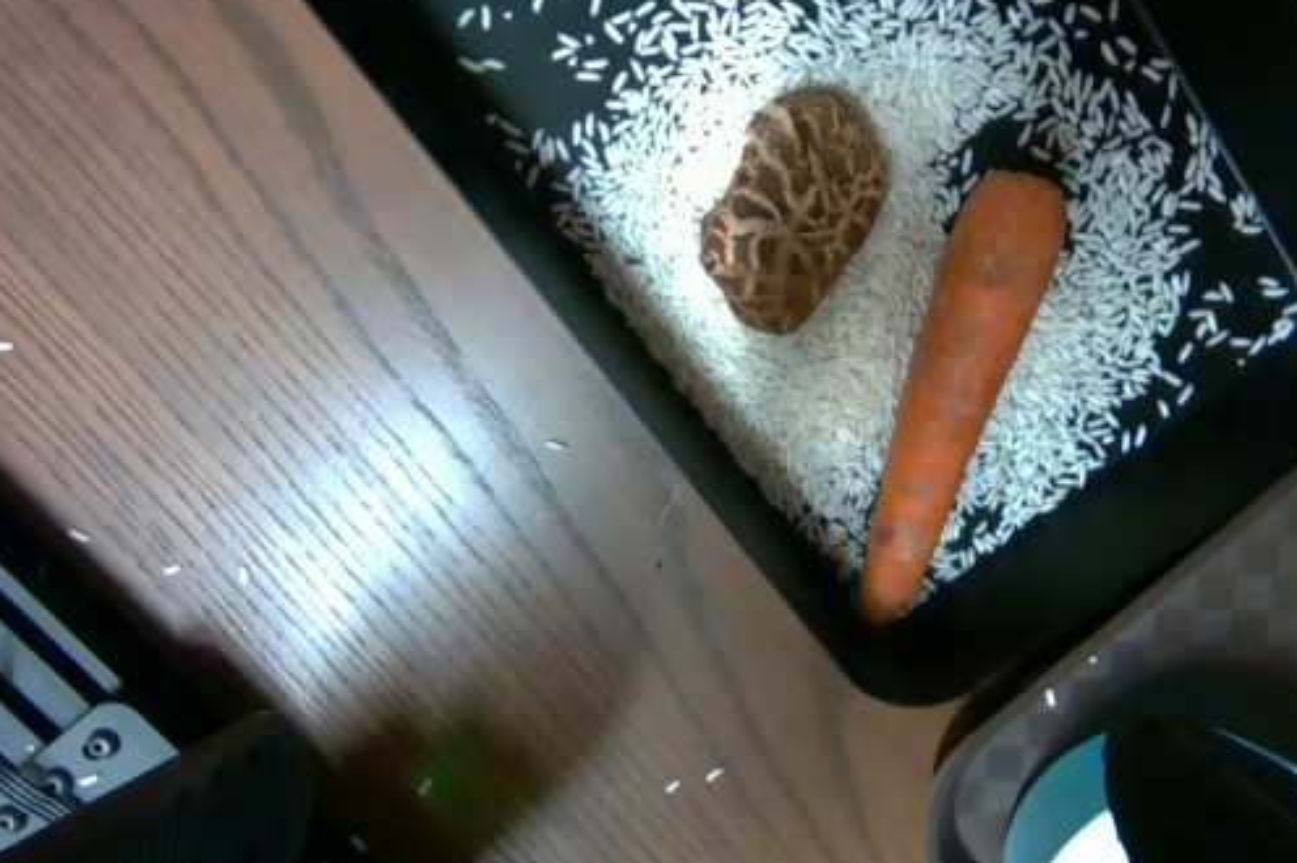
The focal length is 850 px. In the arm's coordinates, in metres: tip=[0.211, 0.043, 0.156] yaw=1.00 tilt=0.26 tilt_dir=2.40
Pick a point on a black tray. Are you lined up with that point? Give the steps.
Black tray: pixel (1044, 592)
Going straight down, the gripper lands at: (684, 459)
Gap right in the image ≈ 0.109 m
Gap up in the image ≈ -0.040 m
Image right, in the arm's axes = (cos(yaw), sin(yaw)) = (cos(1.00), sin(1.00)) = (0.540, 0.841)
Image up, in the arm's axes = (-sin(yaw), cos(yaw)) = (-0.841, 0.540)
Move = gap right × image right + gap up × image up = 0.109 × (0.540, 0.841) + (-0.040) × (-0.841, 0.540) = (0.092, 0.070) m
New position = tip + move = (0.211, 0.043) + (0.092, 0.070) = (0.303, 0.113) m
Length of the move = √(0.092² + 0.070²) = 0.116 m
Lined up (within 0.02 m)? 0.116 ≥ 0.02, so no
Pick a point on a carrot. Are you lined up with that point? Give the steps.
Carrot: pixel (1008, 231)
Going straight down, the gripper lands at: (684, 459)
Gap right in the image ≈ 0.083 m
Gap up in the image ≈ 0.065 m
Image right, in the arm's axes = (cos(yaw), sin(yaw)) = (cos(1.00), sin(1.00)) = (0.540, 0.841)
Image up, in the arm's axes = (-sin(yaw), cos(yaw)) = (-0.841, 0.540)
Move = gap right × image right + gap up × image up = 0.083 × (0.540, 0.841) + 0.065 × (-0.841, 0.540) = (-0.010, 0.105) m
New position = tip + move = (0.211, 0.043) + (-0.010, 0.105) = (0.201, 0.148) m
Length of the move = √((-0.010)² + 0.105²) = 0.105 m
Lined up (within 0.02 m)? 0.105 ≥ 0.02, so no
